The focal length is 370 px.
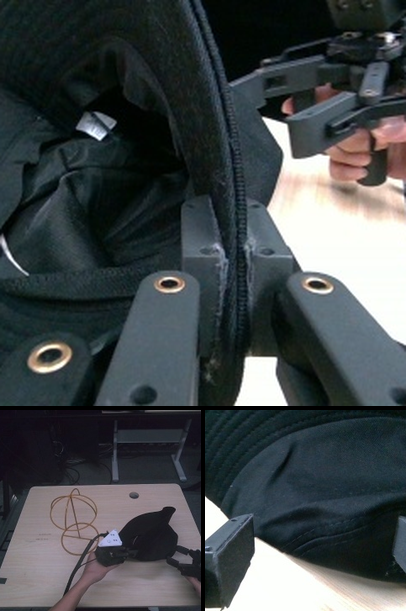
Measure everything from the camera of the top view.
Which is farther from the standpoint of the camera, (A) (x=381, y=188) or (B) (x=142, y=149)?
(A) (x=381, y=188)

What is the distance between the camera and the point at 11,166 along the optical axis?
0.254m

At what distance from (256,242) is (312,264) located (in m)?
0.193

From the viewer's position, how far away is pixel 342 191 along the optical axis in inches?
13.02

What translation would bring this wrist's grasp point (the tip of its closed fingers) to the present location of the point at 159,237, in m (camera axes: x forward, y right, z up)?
(0.126, -0.033, -0.015)

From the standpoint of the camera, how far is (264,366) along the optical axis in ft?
0.666

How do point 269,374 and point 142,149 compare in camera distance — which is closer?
point 269,374

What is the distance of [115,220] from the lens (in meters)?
0.246

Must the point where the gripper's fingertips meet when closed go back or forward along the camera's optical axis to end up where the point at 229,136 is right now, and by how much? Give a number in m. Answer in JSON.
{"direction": "back", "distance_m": 0.028}

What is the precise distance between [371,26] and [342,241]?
0.151 meters

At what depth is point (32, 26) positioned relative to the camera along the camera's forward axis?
0.222 meters

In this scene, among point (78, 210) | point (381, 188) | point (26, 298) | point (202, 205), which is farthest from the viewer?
point (381, 188)

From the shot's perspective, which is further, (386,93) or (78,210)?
(78,210)

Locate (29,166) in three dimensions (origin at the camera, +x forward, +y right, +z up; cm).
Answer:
(25.9, -12.5, 2.6)

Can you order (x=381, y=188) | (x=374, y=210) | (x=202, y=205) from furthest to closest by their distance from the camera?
1. (x=381, y=188)
2. (x=374, y=210)
3. (x=202, y=205)

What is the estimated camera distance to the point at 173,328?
2.37 inches

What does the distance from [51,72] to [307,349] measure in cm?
24.5

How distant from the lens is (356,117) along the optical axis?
0.202 metres

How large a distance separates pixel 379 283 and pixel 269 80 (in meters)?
0.163

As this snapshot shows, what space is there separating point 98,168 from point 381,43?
0.659 ft

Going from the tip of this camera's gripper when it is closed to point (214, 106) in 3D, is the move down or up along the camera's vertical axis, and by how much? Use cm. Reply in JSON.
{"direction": "up", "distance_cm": 3.0}

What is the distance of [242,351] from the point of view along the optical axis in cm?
8.0

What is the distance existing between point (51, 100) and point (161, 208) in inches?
4.57

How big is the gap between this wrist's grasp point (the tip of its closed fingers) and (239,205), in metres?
0.030

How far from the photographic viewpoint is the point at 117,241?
23.8cm

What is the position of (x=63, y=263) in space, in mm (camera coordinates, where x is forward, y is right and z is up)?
(215, -83, -36)

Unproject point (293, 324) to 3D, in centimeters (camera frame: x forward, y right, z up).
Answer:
(6.8, 1.6, -2.2)
